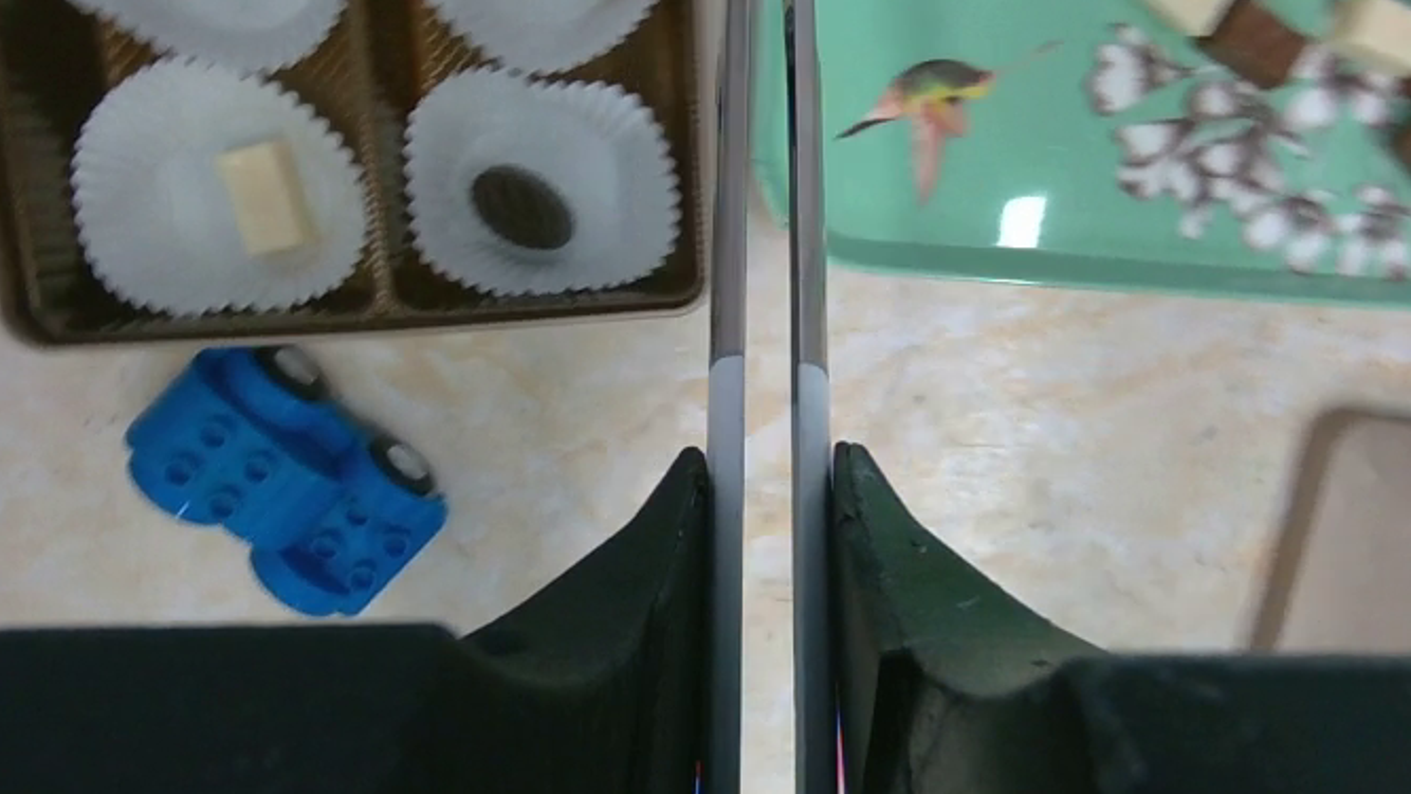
Input: If you faced the camera, which of your ears, left or right, would be nearer to the blue toy car? Format: JSON
Output: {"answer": "right"}
Input: If this image were projected onto a see-through screen, is the blue toy car on the left or right for viewers behind the screen? Format: JSON
Output: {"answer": "right"}
